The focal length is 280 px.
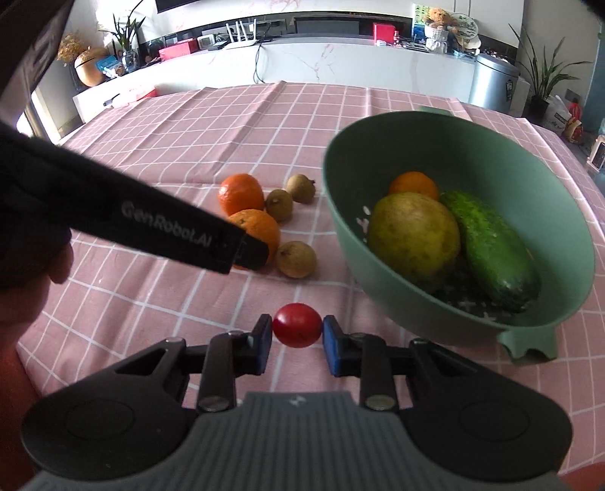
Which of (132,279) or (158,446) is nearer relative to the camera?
(158,446)

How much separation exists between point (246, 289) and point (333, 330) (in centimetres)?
10.6

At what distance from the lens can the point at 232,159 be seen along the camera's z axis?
306 mm

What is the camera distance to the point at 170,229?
83mm

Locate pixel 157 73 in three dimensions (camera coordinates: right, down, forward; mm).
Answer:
(-965, -1236, 1452)

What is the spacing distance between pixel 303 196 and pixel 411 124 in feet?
0.372

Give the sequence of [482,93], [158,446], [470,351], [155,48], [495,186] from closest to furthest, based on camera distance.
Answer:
[158,446], [470,351], [495,186], [482,93], [155,48]

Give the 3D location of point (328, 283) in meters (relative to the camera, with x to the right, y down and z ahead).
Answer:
(0.020, 0.020, 0.199)

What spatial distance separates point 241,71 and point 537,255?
175.6cm

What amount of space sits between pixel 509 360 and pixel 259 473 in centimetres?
19.3

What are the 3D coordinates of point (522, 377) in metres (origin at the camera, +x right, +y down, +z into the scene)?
(0.157, 0.086, 0.138)

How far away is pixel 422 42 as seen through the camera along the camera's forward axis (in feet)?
3.992

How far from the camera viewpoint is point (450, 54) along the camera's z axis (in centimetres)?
115.8

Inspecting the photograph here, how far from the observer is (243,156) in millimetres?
310

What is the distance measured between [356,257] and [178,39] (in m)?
2.245

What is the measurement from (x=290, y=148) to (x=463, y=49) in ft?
5.476

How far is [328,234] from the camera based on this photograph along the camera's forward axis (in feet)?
0.742

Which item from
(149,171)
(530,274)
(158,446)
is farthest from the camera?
(149,171)

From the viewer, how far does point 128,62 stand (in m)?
1.435

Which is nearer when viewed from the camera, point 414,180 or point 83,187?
point 83,187

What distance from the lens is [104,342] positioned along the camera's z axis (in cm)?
17.8

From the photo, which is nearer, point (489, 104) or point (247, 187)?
point (247, 187)

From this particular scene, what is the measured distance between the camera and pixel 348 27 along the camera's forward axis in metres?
1.326
